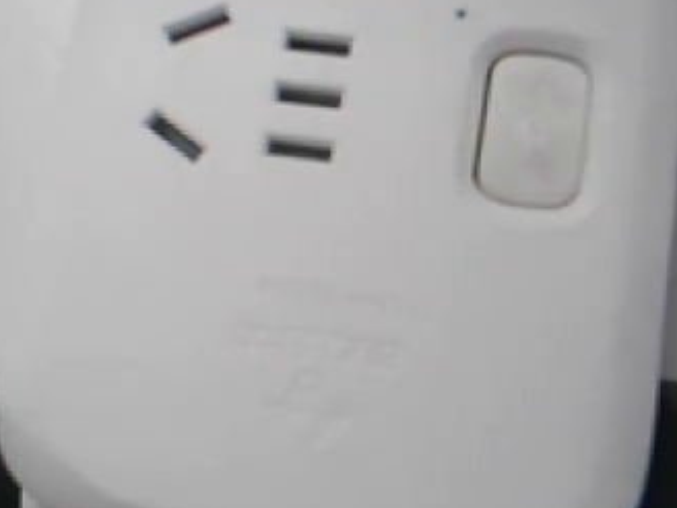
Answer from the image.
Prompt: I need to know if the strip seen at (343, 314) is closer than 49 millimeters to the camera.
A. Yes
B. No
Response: B

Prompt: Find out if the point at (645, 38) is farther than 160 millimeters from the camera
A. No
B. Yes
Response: A

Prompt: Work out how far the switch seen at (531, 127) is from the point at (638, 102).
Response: 11 millimeters

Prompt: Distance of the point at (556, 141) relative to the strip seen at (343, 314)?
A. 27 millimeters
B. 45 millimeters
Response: A

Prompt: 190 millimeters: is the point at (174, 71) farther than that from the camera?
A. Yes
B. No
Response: B

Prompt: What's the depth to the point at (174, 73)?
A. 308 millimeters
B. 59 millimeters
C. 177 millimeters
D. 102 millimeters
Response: D

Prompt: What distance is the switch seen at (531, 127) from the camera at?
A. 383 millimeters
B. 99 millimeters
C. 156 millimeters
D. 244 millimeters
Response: B

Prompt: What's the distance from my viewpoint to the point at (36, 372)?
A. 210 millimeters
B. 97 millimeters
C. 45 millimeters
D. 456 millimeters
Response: B

